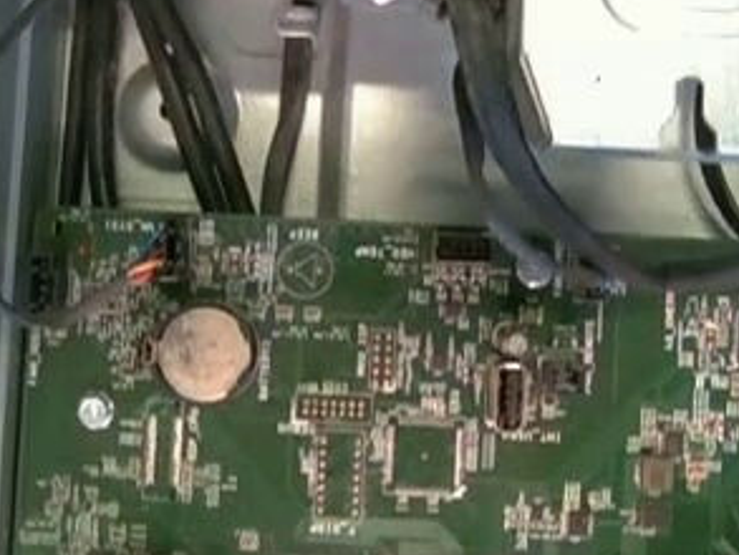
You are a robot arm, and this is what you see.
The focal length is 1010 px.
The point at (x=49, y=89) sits 22.8cm from the camera.
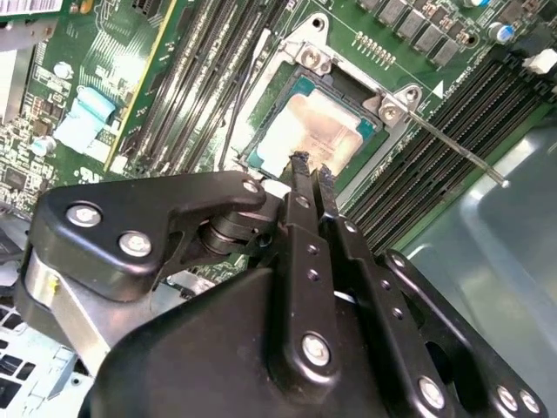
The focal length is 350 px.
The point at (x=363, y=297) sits 9.1cm from the camera.
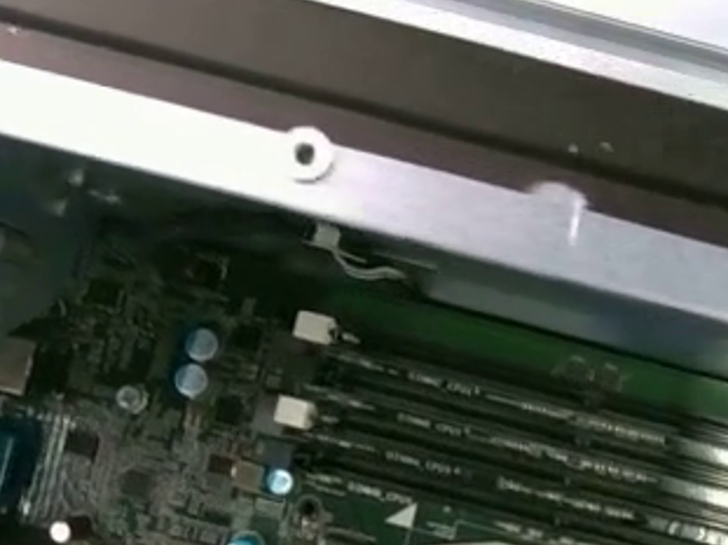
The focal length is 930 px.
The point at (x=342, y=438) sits 22.5cm from the camera.
